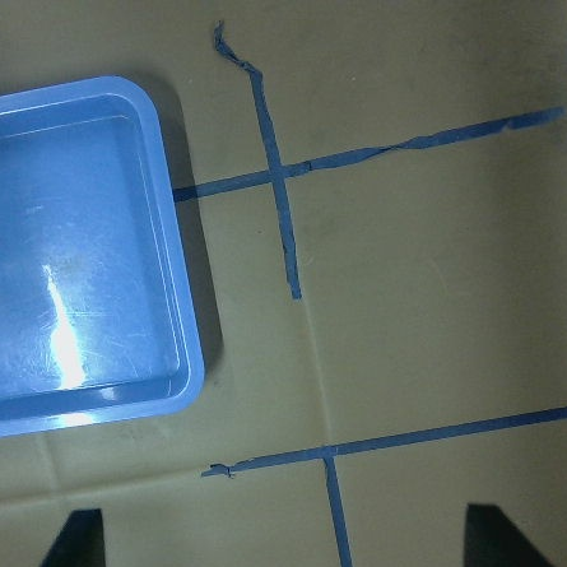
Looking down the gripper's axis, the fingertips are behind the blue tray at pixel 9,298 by 347 millimetres.
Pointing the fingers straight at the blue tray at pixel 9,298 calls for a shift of 206 millimetres to the left and 26 millimetres up.
